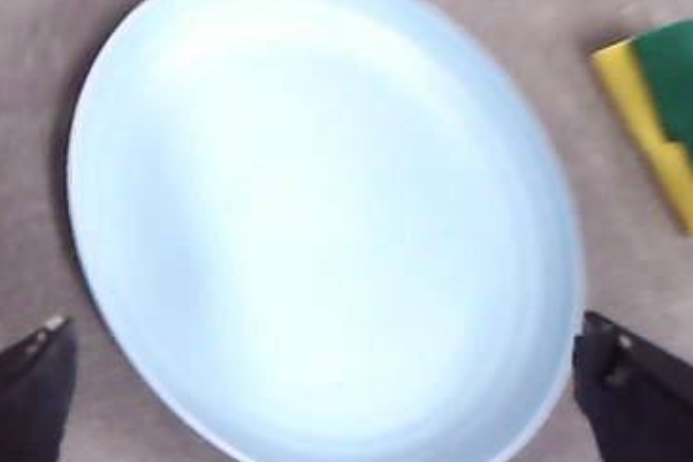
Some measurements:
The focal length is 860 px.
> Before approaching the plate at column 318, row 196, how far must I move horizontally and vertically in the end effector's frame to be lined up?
left: 0.1 inches, down: 2.1 inches
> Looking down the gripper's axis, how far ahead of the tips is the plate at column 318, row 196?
7.4 inches
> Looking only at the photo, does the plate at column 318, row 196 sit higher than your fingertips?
yes
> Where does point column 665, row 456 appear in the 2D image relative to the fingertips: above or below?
below
